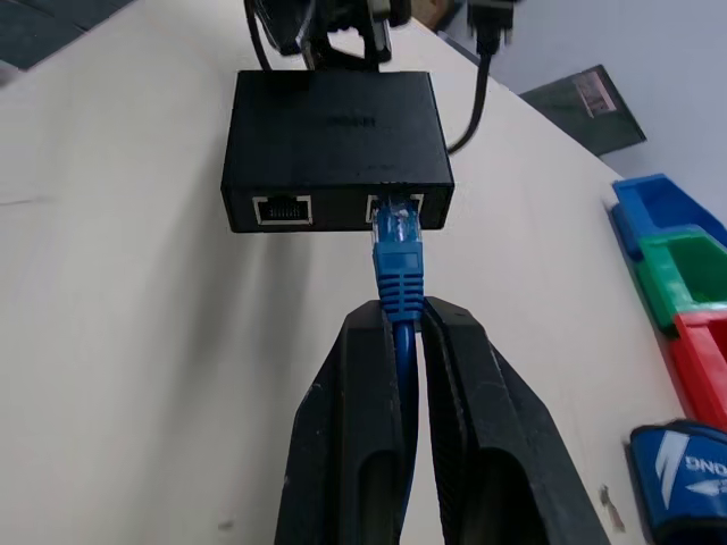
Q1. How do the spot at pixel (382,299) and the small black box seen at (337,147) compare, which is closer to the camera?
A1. spot at pixel (382,299)

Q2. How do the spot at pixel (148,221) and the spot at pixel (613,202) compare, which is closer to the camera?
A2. spot at pixel (148,221)

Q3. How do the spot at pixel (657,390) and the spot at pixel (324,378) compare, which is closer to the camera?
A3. spot at pixel (324,378)

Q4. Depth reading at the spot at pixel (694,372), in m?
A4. 0.422

